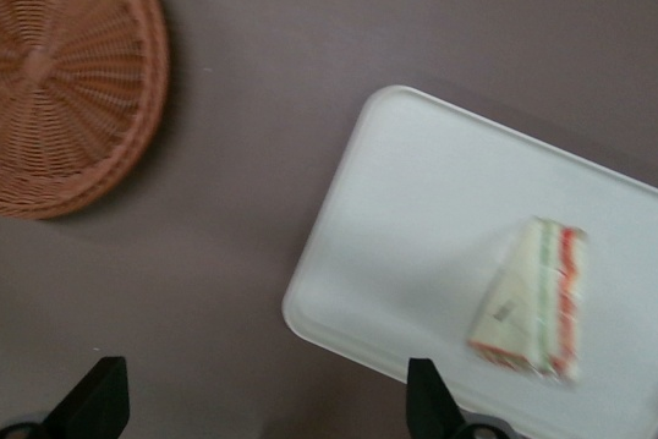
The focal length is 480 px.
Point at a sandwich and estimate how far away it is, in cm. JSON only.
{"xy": [535, 298], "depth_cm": 44.9}
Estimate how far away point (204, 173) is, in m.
0.475
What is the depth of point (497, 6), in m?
0.418
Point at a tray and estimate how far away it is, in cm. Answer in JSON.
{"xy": [415, 219], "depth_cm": 45.4}
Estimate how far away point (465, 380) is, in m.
0.471
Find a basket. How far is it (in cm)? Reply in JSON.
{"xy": [28, 51], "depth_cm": 46.7}
